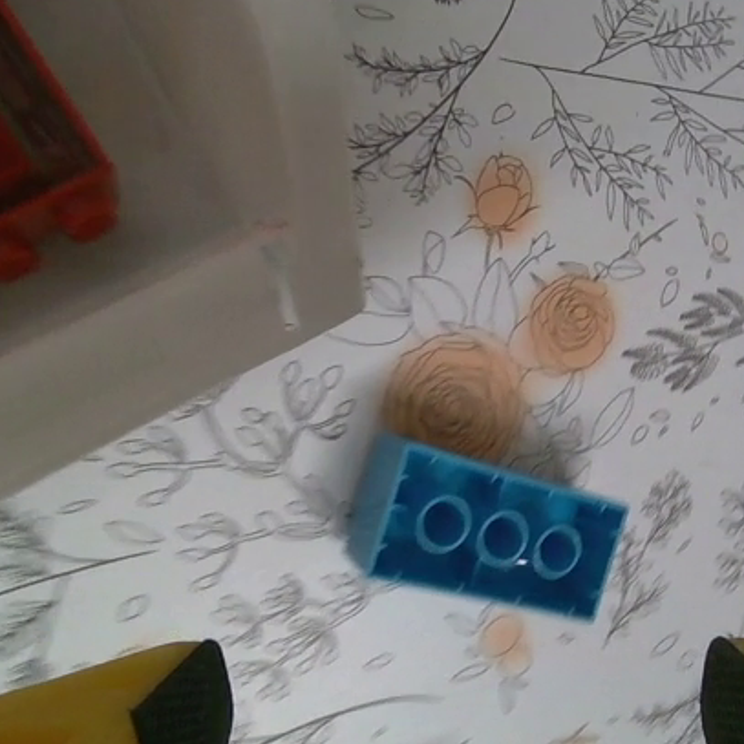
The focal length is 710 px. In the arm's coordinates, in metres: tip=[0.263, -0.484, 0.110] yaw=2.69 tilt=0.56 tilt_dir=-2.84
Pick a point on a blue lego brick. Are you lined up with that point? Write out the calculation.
Blue lego brick: pixel (448, 521)
Spot straight below the gripper: (313, 529)
Offset right in the image ≈ 0.027 m
Offset up in the image ≈ 0.003 m
Image right, in the arm's axes = (cos(yaw), sin(yaw)) = (cos(2.69), sin(2.69)) = (-0.900, 0.436)
Image up, in the arm's axes = (-sin(yaw), cos(yaw)) = (-0.436, -0.900)
Move = offset right × image right + offset up × image up = 0.027 × (-0.900, 0.436) + 0.003 × (-0.436, -0.900) = (-0.026, 0.009) m
Goal = tip + move = (0.263, -0.484) + (-0.026, 0.009) = (0.237, -0.475) m
Distance to move = √((-0.026)² + 0.009²) = 0.028 m
Lined up (within 0.02 m)? 0.028 ≥ 0.02, so no
